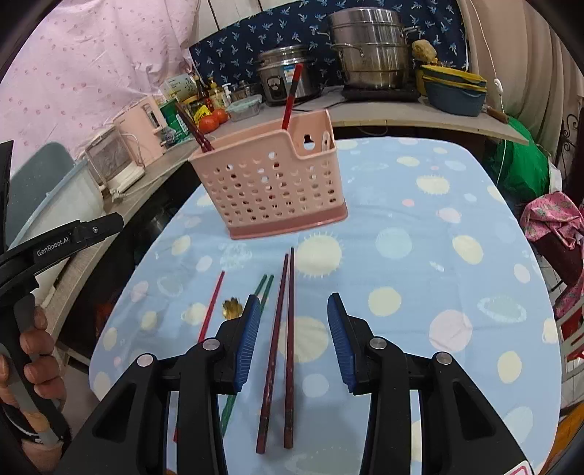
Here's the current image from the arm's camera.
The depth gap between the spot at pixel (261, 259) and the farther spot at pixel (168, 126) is 42.0 centimeters.
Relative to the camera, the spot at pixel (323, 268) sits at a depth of 26.8 centimeters.
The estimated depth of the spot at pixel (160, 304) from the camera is 29.5 centimeters.
